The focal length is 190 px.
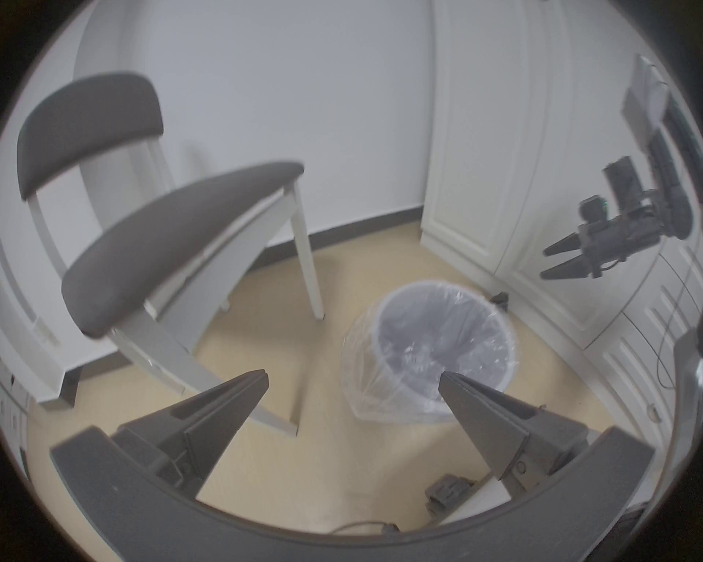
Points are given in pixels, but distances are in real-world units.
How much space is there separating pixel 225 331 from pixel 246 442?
0.363 m

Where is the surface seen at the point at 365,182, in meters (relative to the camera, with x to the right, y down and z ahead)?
(0.069, -0.453, 0.804)

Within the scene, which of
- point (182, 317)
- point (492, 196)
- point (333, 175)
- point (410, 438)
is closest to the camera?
point (182, 317)

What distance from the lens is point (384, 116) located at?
638 mm

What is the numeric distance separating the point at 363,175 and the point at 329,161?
0.172 meters

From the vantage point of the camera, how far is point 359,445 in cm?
32.3

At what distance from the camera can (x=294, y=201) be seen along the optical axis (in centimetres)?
33.9

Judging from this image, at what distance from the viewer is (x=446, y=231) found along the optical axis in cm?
70.3

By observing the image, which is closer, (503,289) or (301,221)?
(301,221)

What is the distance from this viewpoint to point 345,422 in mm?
362

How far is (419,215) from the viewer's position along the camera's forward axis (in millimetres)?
1073

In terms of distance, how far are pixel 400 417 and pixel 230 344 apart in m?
0.547

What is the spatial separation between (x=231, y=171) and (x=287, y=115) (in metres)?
0.408

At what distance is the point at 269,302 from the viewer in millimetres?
650

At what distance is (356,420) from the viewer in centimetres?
36.4

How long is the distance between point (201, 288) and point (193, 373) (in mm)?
74

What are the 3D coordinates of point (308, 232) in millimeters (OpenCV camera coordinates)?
(-190, -224, 829)

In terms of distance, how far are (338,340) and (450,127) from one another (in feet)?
2.624

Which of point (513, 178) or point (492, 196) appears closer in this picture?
point (513, 178)

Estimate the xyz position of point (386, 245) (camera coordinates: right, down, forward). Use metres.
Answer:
(0.170, -0.174, 0.895)

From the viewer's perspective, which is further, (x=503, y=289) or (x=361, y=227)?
(x=361, y=227)

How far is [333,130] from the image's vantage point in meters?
0.602

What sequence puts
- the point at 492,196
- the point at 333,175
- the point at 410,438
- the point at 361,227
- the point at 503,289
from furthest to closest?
the point at 361,227 → the point at 333,175 → the point at 503,289 → the point at 492,196 → the point at 410,438
